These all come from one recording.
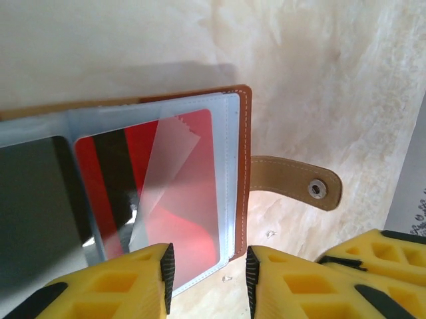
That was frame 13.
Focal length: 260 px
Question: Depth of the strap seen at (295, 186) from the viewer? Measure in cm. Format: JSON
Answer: {"value_cm": 13.5}

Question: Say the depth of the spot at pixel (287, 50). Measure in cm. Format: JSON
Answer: {"value_cm": 16.4}

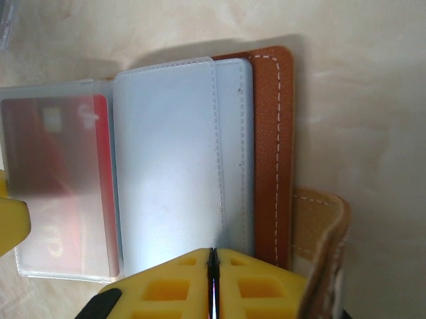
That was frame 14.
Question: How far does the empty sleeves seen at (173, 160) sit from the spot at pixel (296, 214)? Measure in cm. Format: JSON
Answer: {"value_cm": 4.5}

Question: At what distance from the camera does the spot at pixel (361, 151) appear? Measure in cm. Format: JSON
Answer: {"value_cm": 6.9}

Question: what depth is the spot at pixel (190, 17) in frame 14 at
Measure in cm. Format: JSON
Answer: {"value_cm": 9.3}

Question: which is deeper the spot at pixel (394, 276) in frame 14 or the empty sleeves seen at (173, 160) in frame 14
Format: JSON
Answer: {"value": "empty sleeves seen at (173, 160) in frame 14"}

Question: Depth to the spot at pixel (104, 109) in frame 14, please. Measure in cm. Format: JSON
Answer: {"value_cm": 10.8}

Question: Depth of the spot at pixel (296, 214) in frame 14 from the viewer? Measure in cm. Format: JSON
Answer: {"value_cm": 8.0}

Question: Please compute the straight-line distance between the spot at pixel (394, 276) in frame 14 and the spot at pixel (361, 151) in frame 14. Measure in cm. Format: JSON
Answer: {"value_cm": 3.4}

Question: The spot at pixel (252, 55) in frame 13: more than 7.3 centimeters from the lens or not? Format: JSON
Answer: {"value": true}

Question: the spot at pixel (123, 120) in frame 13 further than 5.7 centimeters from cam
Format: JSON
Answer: {"value": true}

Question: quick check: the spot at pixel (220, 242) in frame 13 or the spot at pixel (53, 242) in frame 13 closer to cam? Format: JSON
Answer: {"value": "spot at pixel (53, 242) in frame 13"}

